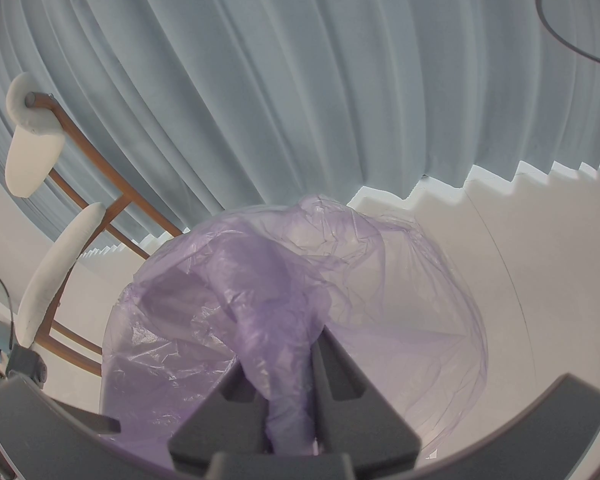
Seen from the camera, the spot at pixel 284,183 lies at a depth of 0.561 metres.
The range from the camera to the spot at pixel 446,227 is 0.438 metres.
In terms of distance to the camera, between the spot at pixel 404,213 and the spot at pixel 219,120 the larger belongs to the spot at pixel 404,213.
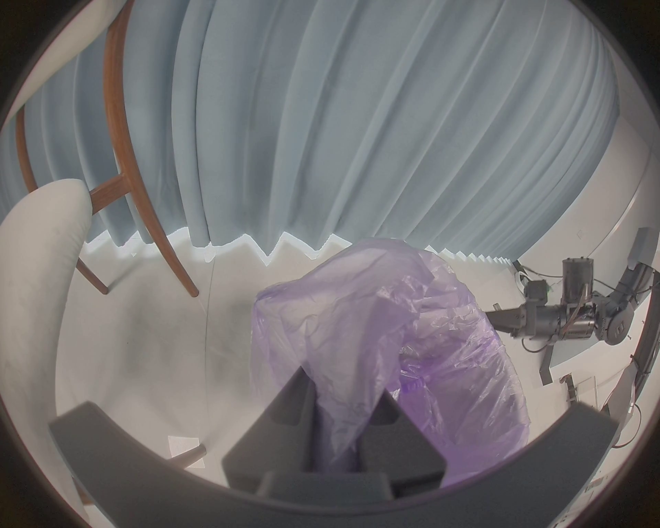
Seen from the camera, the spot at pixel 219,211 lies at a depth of 0.464 metres.
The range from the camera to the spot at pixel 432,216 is 0.724 metres.
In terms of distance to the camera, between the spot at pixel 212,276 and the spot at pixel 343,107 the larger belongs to the spot at pixel 212,276.
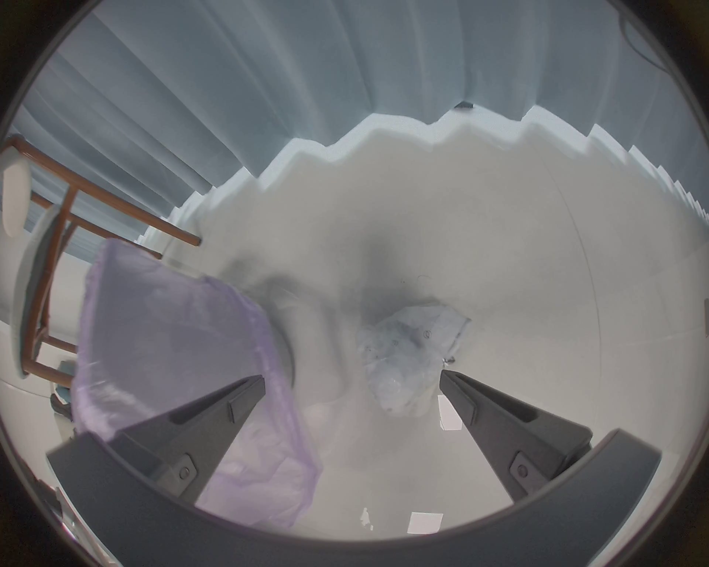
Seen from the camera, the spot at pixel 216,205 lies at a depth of 0.487 metres.
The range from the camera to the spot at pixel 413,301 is 0.219 metres.
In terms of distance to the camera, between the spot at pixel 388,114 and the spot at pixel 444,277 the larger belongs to the spot at pixel 388,114.
